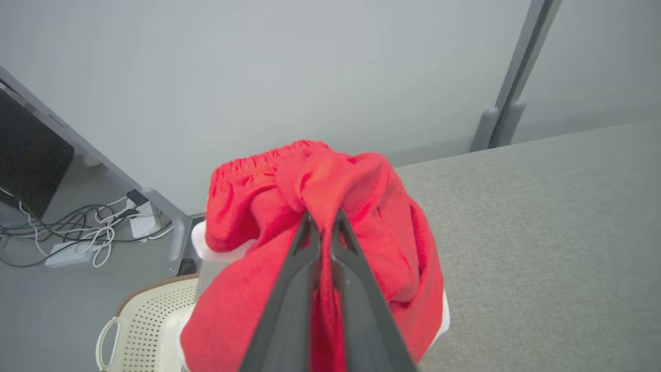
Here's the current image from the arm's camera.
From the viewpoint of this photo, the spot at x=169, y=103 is 51.4 centimeters away.
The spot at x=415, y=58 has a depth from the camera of 50.2 centimeters.
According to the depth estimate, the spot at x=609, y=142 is 36.8 centimeters from the camera.
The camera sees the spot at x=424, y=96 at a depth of 57.2 centimeters.
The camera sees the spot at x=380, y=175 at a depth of 13.3 centimeters.
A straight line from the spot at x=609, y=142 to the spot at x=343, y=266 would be 52.4 centimeters long.
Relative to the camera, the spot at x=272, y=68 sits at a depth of 48.6 centimeters.
